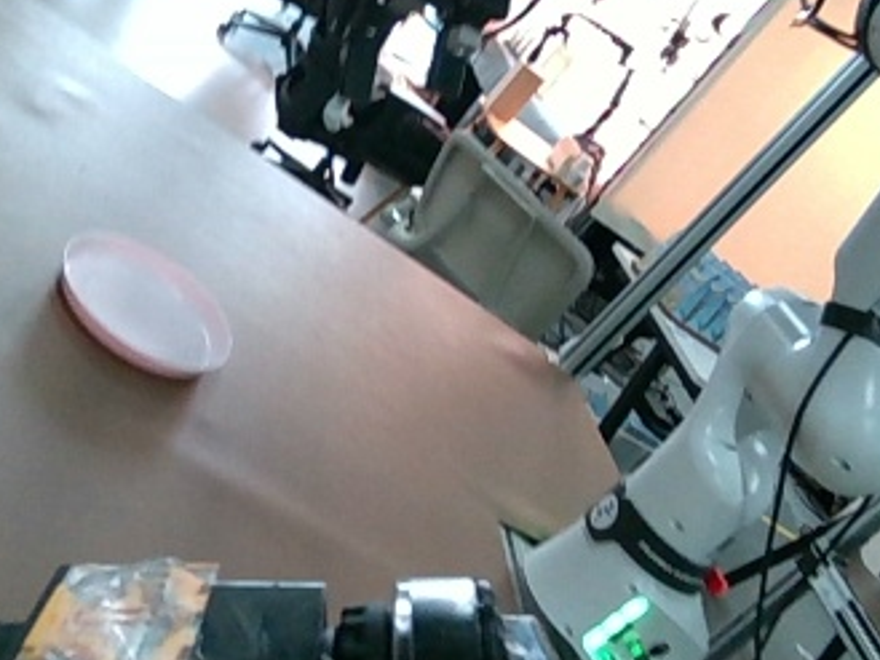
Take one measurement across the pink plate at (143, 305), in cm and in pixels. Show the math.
Actual span ≈ 18.1 cm
Edges: (64, 254), (222, 359)
Apparent span = √((222 - 64)² + (359 - 254)²) = 190 px
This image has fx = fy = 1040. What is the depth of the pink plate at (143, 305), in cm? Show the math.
Distance from the camera = focal length · actual span / apparent span = 1040 · 18.1 / 190 = 99.1 cm
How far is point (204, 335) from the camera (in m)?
1.03
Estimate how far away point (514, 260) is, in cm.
220.2
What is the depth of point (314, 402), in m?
1.10
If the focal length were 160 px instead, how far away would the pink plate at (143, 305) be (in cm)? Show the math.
Distance from the camera = focal length · actual span / apparent span = 160 · 18.1 / 190 = 15.2 cm
